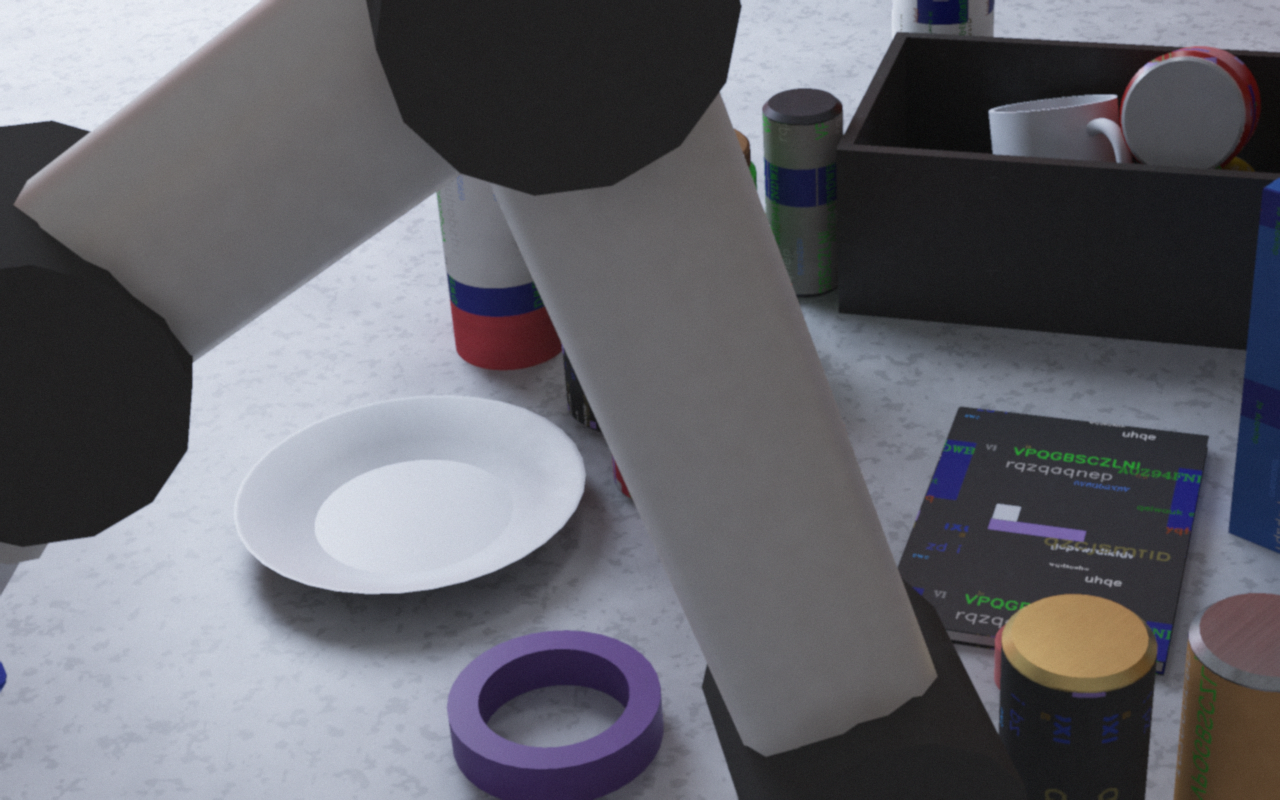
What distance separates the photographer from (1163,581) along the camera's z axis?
1.123 m

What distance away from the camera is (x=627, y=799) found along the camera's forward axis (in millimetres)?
1019

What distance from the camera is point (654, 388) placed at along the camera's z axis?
2.222 ft

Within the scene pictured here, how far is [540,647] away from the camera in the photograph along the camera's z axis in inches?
42.70

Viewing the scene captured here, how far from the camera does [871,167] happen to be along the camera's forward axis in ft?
4.417

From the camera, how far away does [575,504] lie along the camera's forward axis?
119.5 cm

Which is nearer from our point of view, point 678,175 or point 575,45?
point 575,45

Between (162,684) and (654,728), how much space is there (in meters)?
0.272

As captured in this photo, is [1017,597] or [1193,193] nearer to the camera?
[1017,597]

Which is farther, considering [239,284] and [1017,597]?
[1017,597]

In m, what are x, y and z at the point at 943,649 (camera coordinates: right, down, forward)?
(0.118, 0.097, 0.821)

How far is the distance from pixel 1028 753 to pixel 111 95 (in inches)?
45.94

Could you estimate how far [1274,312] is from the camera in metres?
1.087

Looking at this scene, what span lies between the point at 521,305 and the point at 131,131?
702 millimetres

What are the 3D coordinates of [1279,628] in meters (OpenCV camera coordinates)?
(0.275, 0.098, 0.905)

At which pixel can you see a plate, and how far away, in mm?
(409, 494), 1249 mm

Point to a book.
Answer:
(1054,520)

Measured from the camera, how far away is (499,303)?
134.7cm

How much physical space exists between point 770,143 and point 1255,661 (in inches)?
23.25
